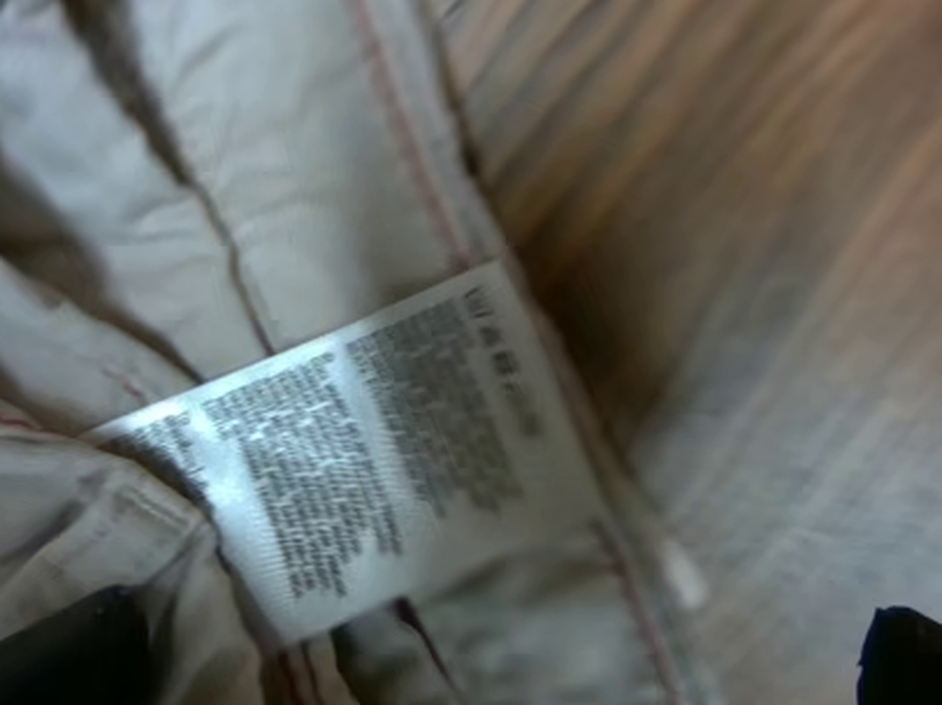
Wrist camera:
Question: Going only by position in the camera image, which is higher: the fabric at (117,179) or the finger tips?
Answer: the fabric at (117,179)

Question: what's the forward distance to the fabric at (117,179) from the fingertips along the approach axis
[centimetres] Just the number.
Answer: 3.7

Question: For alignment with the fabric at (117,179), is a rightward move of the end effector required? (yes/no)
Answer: no

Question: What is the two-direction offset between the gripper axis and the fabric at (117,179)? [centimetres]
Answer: left by 5.5; up by 4.9

